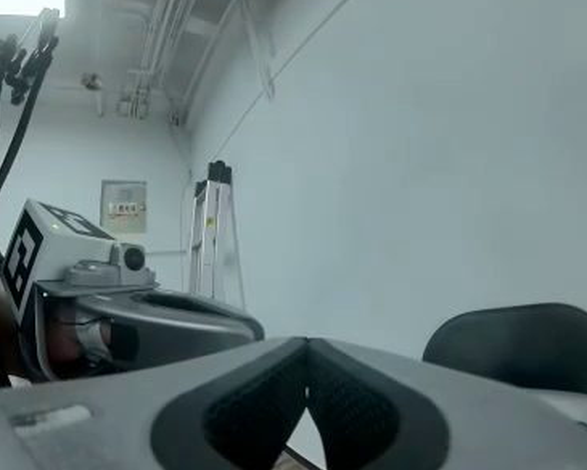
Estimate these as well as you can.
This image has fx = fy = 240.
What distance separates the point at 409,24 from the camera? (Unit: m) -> 0.535 m.
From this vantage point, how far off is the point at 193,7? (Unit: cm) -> 141.0 cm.
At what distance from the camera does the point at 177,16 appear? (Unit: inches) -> 55.4 in.
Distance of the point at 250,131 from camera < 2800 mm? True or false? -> True.
